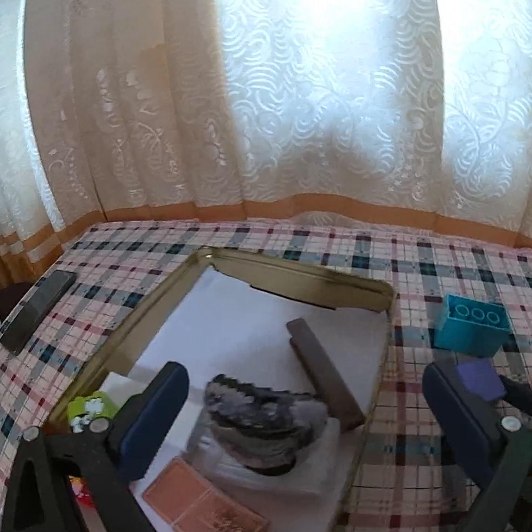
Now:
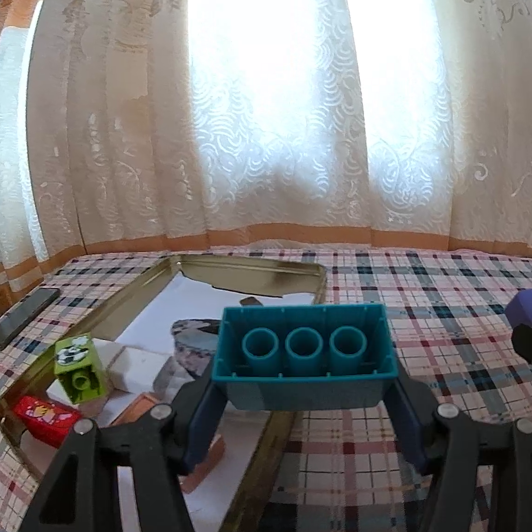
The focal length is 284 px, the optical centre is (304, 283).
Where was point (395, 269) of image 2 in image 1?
[461, 272]
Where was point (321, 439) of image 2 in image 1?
[370, 511]
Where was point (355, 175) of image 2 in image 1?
[428, 152]
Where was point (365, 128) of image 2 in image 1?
[443, 98]
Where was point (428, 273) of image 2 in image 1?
[496, 281]
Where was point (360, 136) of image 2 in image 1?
[438, 106]
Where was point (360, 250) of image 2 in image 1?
[422, 238]
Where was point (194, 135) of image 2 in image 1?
[225, 89]
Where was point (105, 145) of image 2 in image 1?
[118, 104]
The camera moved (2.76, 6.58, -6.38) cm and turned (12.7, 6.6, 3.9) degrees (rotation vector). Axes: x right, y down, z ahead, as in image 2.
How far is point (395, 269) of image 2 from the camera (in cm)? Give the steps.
Same point in image 1: (461, 272)
Lens distortion: too large to triangulate
Estimated depth ≈ 39.8 cm
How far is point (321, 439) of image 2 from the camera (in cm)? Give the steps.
Same point in image 1: (370, 511)
Lens distortion: too large to triangulate
Estimated depth ≈ 16.8 cm
